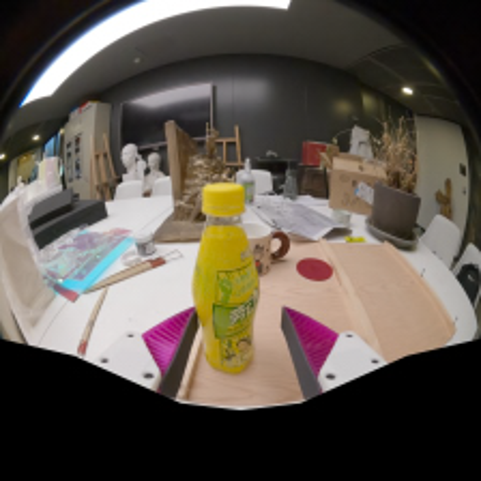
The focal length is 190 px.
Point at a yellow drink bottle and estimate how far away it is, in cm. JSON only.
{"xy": [226, 282], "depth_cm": 13.9}
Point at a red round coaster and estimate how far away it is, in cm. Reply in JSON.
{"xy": [312, 269], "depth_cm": 41.9}
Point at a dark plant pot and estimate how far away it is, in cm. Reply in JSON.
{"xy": [394, 213], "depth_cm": 49.4}
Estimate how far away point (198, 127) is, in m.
2.122
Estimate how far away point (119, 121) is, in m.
2.081
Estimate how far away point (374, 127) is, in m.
2.002
